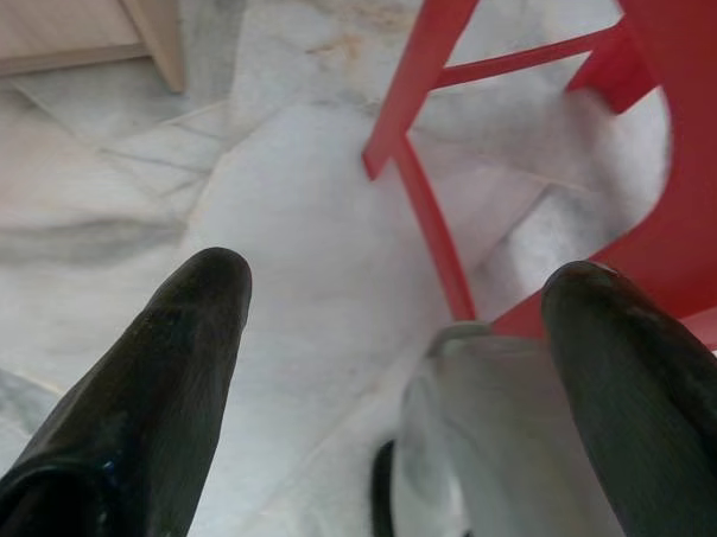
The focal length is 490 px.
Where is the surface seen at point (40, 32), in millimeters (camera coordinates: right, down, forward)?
(-314, -234, 482)

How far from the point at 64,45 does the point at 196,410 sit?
574mm

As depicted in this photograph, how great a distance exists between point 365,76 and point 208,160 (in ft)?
0.757

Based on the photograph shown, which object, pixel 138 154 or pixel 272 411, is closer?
pixel 272 411

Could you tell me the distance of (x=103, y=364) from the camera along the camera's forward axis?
0.062m

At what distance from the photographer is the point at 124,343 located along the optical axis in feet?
0.214

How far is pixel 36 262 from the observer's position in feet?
1.844

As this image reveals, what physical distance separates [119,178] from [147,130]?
7.0cm

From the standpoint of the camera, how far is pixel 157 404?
0.059 meters

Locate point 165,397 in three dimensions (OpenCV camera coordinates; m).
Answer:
(-0.024, 0.016, 0.060)

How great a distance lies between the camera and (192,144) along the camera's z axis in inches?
23.75

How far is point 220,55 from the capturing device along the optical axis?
24.97 inches

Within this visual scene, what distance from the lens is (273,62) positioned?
636mm

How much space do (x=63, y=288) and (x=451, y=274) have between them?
437 millimetres

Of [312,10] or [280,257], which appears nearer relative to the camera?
[280,257]

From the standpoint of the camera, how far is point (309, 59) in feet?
2.098

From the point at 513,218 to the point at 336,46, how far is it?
12.84 inches

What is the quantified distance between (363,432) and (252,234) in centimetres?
26.1

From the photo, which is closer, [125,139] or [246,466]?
[246,466]

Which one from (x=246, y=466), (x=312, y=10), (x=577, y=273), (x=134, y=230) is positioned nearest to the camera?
(x=577, y=273)

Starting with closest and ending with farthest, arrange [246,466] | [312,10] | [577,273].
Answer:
[577,273] → [246,466] → [312,10]

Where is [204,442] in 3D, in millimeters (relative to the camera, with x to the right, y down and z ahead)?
(-24, 27, 76)

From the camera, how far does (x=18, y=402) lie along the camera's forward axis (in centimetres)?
52.0
